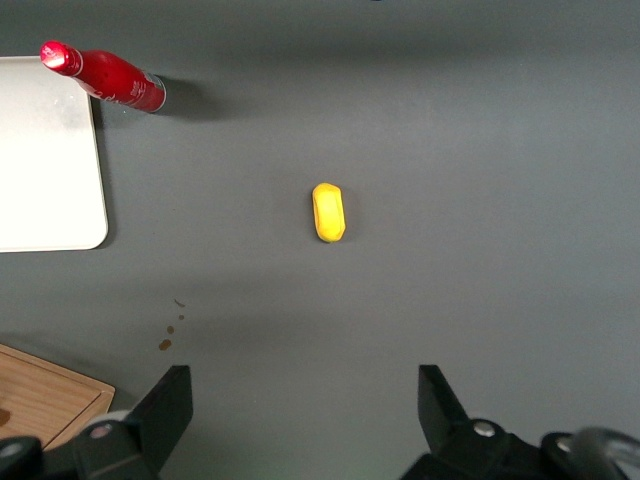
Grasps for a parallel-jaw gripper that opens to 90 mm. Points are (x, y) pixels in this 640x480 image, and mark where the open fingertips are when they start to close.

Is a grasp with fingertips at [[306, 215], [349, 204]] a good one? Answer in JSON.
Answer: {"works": true}

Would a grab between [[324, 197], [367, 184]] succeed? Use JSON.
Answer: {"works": false, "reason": "finger_hits_object"}

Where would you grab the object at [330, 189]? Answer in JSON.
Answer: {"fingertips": [[307, 213], [349, 209]]}

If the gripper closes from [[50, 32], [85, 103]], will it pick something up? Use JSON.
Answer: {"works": true}

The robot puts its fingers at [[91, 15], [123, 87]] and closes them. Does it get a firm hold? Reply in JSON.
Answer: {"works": false, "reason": "misses"}

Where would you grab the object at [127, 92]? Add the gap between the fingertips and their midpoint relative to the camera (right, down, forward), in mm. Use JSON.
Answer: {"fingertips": [[78, 93], [93, 45]], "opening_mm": 50, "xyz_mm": [-239, -171, 381]}

